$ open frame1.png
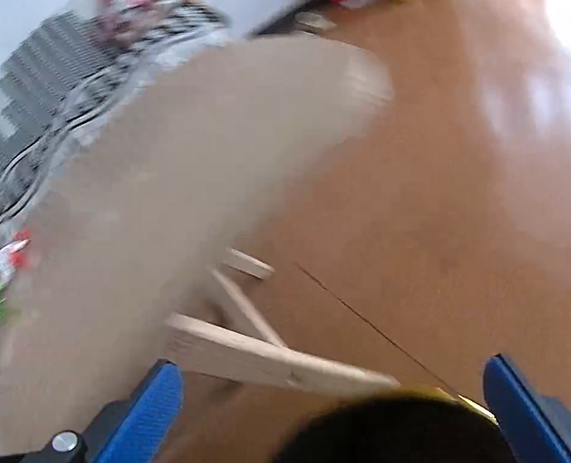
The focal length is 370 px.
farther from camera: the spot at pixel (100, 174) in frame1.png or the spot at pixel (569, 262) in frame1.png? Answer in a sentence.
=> The spot at pixel (569, 262) in frame1.png sits farther back.
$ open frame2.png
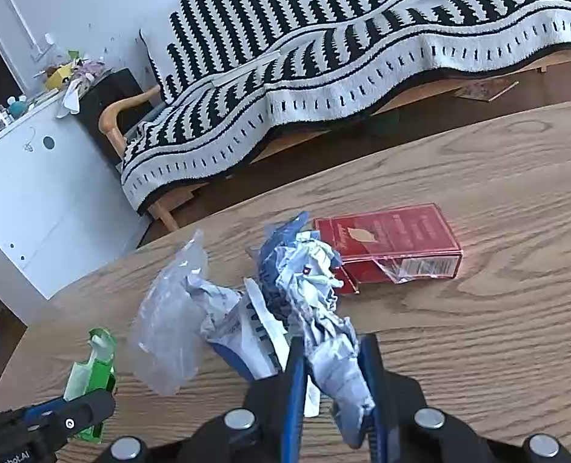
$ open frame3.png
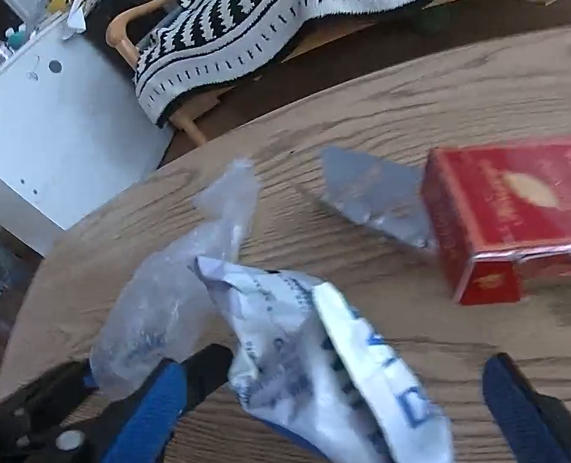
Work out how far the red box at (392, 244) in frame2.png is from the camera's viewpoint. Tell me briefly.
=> Around 214 mm.
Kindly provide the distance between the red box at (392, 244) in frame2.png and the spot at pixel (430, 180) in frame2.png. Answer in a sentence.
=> My estimate is 119 mm.
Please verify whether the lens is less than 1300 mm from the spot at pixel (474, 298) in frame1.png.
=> yes
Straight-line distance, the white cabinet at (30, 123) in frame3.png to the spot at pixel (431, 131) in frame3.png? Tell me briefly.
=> Looks like 1405 mm.
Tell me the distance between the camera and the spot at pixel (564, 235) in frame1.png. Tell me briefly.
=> Approximately 520 mm.
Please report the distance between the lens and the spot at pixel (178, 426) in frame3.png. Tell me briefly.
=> Somewhere near 178 mm.
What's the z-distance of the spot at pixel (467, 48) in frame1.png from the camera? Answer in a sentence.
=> It's roughly 1012 mm from the lens.
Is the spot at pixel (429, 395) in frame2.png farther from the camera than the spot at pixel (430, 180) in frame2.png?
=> no
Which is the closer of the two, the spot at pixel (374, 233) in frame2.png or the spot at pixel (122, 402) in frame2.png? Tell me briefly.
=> Looks like the spot at pixel (374, 233) in frame2.png.
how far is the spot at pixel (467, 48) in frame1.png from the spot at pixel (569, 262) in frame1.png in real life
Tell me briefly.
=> Approximately 852 mm.
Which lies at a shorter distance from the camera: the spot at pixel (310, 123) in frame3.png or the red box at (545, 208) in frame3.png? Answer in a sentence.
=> The nearer one is the red box at (545, 208) in frame3.png.
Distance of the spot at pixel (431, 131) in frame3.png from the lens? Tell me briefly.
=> Close to 197 mm.
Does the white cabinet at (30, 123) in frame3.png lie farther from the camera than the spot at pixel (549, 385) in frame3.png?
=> yes
